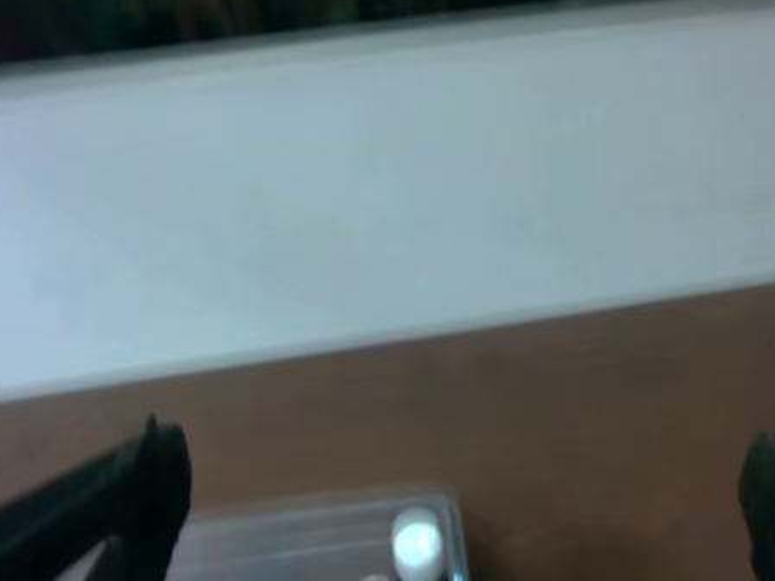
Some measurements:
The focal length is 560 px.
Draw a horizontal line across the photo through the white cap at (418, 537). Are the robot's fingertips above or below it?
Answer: Above
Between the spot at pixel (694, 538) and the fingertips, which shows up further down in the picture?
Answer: The spot at pixel (694, 538)
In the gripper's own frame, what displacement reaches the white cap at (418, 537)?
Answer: Left: 2.8 centimeters, then down: 20.6 centimeters, then forward: 15.9 centimeters
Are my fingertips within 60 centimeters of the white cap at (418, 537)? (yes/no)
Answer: Yes
